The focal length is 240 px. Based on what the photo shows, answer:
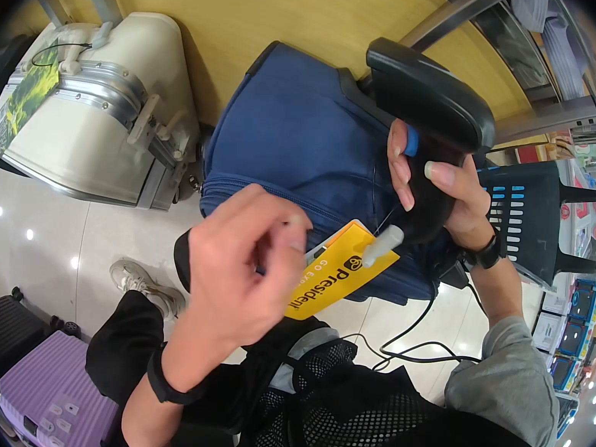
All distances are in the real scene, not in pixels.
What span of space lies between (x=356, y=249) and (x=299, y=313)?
12.5 cm

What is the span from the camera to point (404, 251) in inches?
9.42

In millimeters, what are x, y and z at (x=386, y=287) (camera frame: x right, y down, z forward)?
(103, 74, 252)

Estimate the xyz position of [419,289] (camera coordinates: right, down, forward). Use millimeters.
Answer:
(147, 78, 250)

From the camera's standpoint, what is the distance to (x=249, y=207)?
0.140m

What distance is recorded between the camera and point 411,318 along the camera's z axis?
83.9cm

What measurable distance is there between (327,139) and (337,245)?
91 mm

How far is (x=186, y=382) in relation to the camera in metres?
0.142

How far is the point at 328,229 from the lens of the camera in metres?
0.213

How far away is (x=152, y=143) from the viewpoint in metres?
0.304

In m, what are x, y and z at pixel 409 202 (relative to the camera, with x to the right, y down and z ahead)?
(0.088, -0.017, 0.171)

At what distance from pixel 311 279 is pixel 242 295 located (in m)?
0.112

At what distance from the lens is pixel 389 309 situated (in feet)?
2.769

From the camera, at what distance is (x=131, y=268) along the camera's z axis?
0.566 metres

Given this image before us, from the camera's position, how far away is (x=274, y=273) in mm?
128
